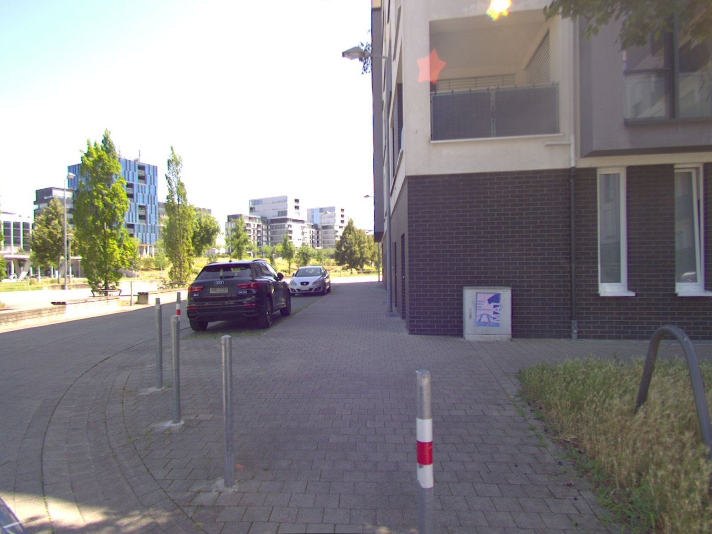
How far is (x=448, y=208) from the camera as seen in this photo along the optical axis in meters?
8.48

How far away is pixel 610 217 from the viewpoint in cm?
842

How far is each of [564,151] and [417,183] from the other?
2645 millimetres

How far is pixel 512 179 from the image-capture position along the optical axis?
27.5 feet

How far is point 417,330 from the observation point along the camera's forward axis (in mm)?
8510

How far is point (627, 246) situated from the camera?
8.28m

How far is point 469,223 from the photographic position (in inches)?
332

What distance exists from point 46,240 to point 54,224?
1616mm

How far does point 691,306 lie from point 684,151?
2.60m

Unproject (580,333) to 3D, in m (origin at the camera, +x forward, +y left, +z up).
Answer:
(8.11, -3.94, -1.14)

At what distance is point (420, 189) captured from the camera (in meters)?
8.54

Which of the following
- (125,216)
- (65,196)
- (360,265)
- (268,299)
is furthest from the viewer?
(360,265)

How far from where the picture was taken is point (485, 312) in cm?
803

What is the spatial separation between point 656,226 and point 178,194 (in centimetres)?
2294

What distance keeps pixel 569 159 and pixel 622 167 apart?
39.0 inches

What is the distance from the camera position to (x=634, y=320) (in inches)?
320

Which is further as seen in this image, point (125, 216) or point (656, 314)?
point (125, 216)

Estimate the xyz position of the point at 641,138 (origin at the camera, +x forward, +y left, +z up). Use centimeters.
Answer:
(763, -468, 207)

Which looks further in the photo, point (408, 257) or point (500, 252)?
point (408, 257)

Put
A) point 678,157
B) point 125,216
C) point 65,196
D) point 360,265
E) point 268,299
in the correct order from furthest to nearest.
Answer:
1. point 360,265
2. point 65,196
3. point 125,216
4. point 268,299
5. point 678,157

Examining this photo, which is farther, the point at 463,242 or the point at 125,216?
the point at 125,216

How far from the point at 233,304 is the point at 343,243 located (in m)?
54.9

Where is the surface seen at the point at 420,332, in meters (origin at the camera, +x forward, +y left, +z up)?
(8.47, -1.20, -1.19)
